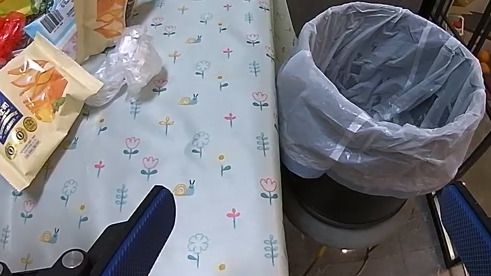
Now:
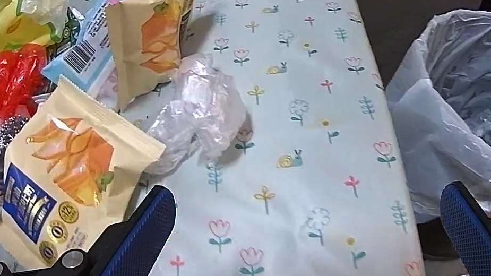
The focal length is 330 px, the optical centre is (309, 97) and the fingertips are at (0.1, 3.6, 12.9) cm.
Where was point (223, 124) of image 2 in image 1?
[142, 68]
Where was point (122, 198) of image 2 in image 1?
[69, 119]
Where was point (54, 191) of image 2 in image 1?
[22, 108]
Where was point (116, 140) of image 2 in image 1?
[70, 77]
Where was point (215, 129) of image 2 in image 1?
[136, 71]
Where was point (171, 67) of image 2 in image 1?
[116, 34]
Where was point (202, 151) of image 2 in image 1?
[128, 90]
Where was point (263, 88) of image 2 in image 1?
[180, 53]
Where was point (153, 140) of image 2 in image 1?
[95, 79]
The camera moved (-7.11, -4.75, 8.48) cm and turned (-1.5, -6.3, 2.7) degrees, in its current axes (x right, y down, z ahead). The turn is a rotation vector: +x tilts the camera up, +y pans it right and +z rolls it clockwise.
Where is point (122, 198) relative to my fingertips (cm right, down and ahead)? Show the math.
Match in image 1: (69, 119)
Lens distortion: too large to triangulate
Depth by eye ~ 20.1 cm
Right of the camera ~ -13.3 cm
Down from the camera ~ 7.3 cm
From the fingertips = (right, down, depth) - fingertips = (-13.3, 7.3, 20.1) - (0.1, 3.6, 12.9) = (-13.4, 3.7, 7.2) cm
Would closing now pinch that exact spot? no
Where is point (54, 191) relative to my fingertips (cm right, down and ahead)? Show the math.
Match in image 1: (22, 108)
Lens distortion: too large to triangulate
Depth by eye ~ 16.9 cm
Right of the camera ~ -17.4 cm
Down from the camera ~ 6.5 cm
From the fingertips = (right, down, depth) - fingertips = (-17.4, 6.5, 16.9) - (0.1, 3.6, 12.9) = (-17.5, 2.9, 4.0) cm
Would closing now pinch that exact spot? no
